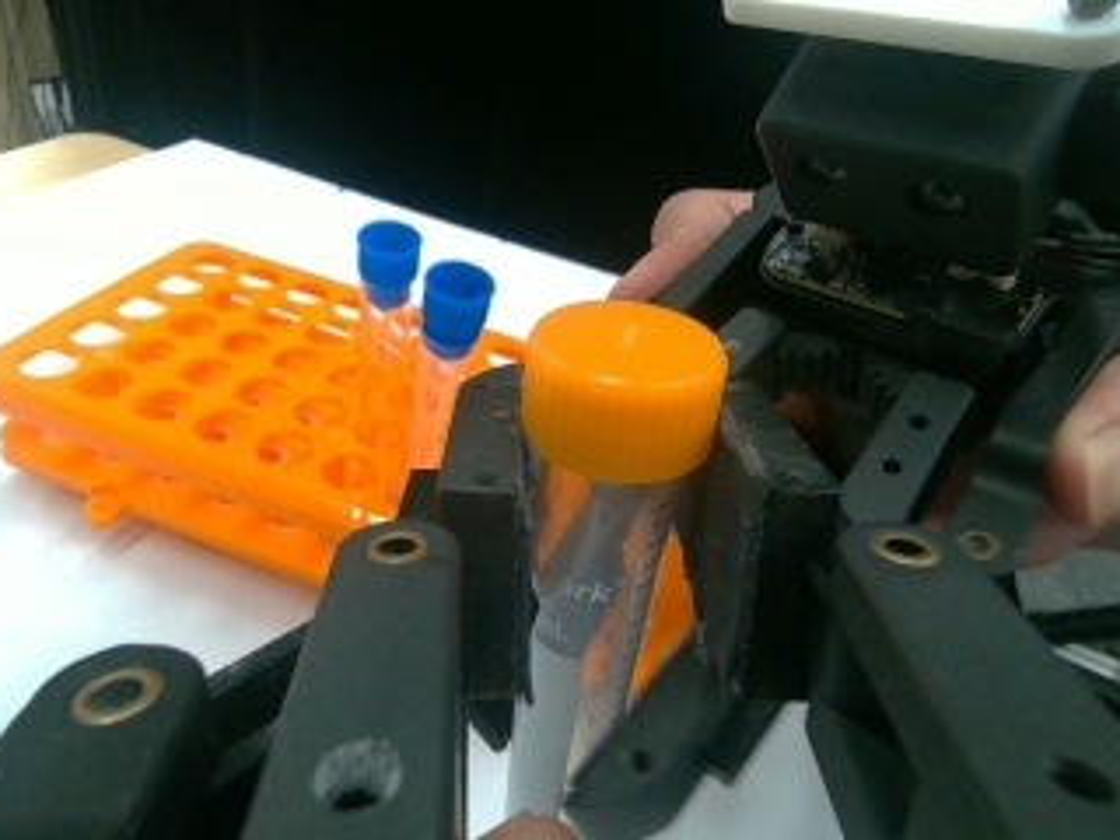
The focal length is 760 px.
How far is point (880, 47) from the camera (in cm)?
12.0
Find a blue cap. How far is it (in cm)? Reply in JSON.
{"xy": [386, 236], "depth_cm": 19.7}
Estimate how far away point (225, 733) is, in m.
0.067
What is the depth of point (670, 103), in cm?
98.5
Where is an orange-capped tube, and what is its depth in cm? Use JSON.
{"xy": [624, 358], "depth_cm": 8.7}
